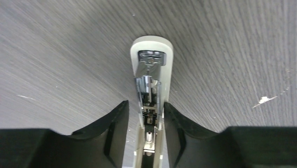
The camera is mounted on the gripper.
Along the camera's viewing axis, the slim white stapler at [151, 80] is 4 inches out.
